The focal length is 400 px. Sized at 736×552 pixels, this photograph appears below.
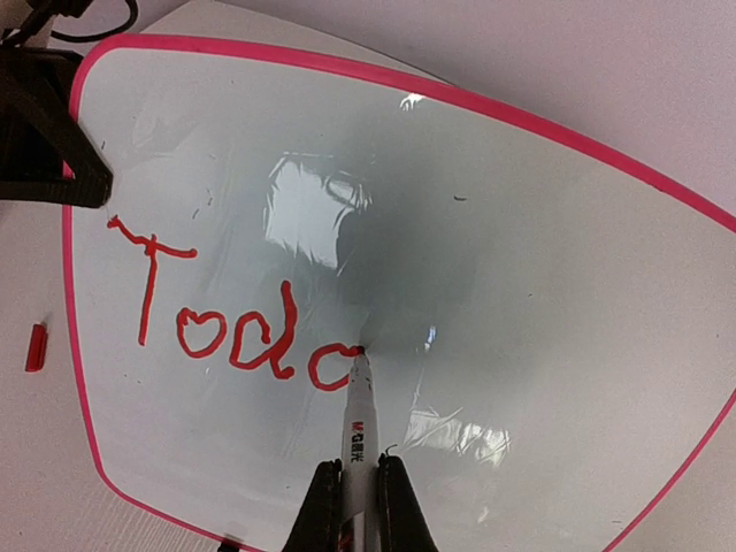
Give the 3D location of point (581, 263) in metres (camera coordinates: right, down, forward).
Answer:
(0.085, -0.005, 0.136)

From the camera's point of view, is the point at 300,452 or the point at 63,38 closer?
the point at 300,452

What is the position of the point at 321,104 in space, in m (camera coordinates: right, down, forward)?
(-0.014, -0.060, 0.127)

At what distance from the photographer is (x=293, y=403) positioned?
170mm

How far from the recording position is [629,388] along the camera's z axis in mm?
151

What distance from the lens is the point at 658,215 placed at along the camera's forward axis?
0.12m

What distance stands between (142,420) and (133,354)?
44 mm

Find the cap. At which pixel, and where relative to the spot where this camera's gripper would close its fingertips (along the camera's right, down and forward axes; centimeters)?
[36,347], offset (-28.1, 1.0, 16.6)

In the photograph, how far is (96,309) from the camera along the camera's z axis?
0.17 m

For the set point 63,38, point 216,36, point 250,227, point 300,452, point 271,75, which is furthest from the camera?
point 216,36

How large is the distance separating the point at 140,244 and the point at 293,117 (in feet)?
0.28

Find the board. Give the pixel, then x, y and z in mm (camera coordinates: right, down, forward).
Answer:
(541,253), at (67, -9, 137)

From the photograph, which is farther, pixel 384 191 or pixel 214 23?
pixel 214 23

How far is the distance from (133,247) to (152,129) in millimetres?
53

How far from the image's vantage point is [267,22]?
500 millimetres

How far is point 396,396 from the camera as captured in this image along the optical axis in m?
0.16

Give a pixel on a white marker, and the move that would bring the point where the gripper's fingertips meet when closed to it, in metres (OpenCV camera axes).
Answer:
(358, 420), offset (0.000, -0.011, 0.014)

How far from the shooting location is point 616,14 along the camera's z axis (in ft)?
0.94

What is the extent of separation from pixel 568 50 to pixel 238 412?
470 mm

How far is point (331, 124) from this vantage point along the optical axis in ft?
0.42
